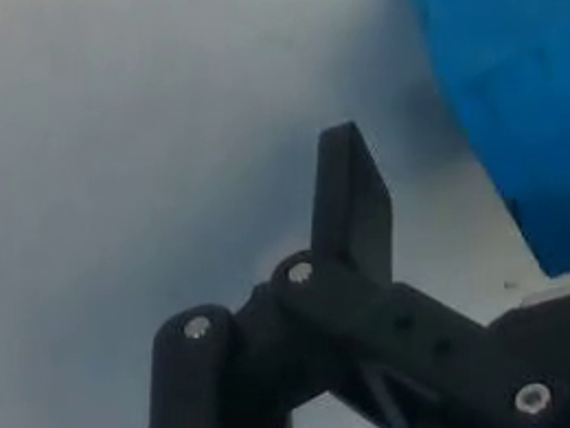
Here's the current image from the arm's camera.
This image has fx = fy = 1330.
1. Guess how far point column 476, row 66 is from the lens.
0.225 m
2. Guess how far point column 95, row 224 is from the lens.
0.286 m
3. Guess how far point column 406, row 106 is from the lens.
0.277 m
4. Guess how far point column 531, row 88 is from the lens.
0.226 m
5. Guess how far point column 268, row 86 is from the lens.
0.271 m
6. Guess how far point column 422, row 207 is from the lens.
0.293 m
